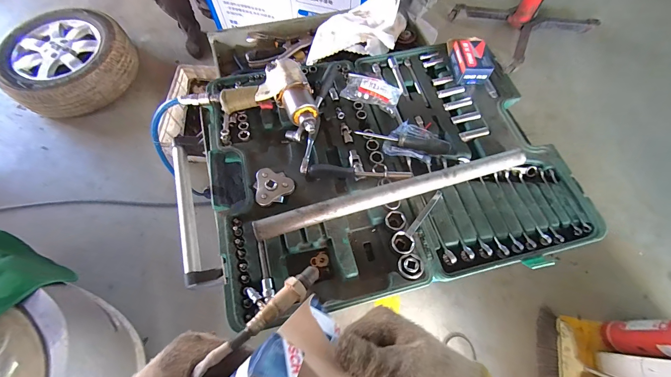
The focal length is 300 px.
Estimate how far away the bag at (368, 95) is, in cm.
66.5
